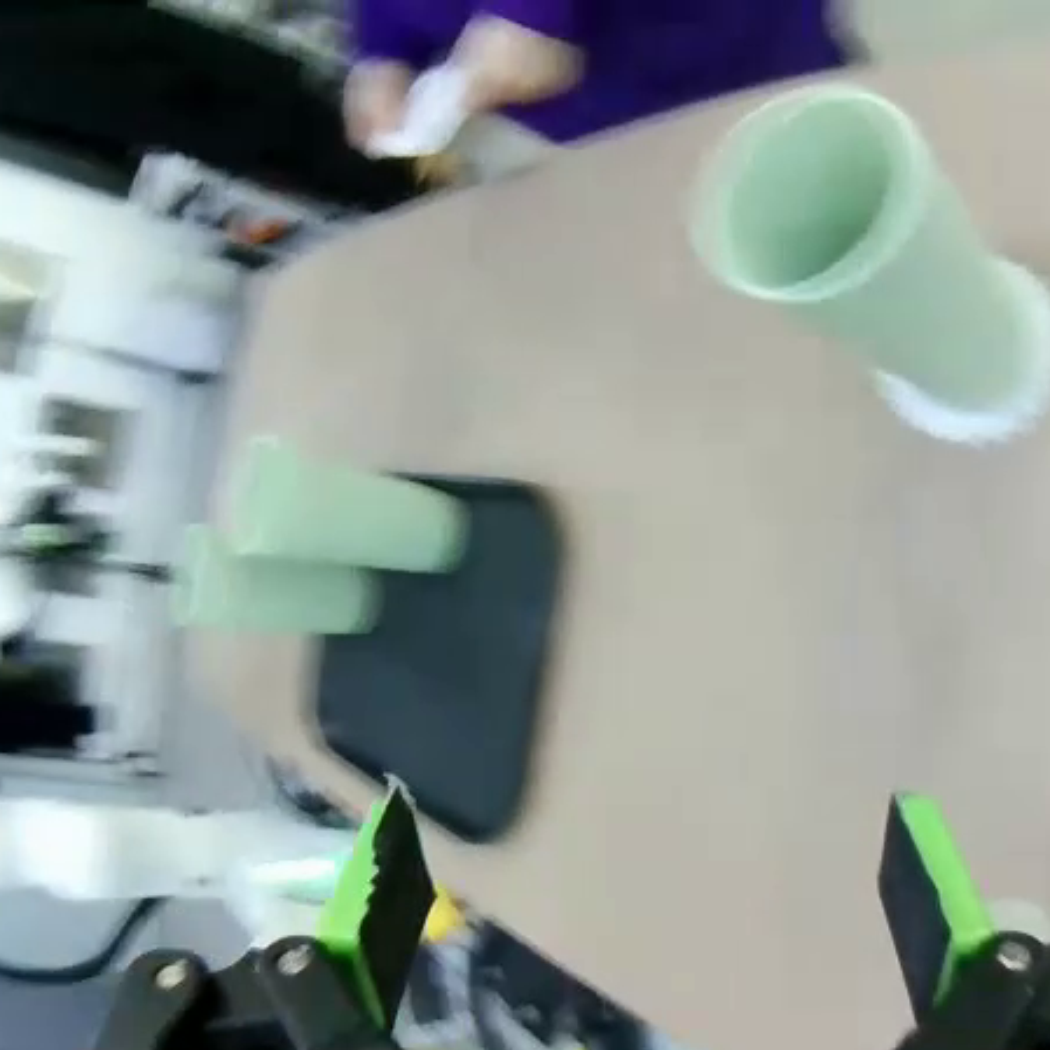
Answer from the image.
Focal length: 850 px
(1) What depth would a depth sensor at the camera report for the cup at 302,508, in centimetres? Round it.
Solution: Approximately 55 cm.
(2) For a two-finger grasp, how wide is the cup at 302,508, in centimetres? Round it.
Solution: Approximately 7 cm.
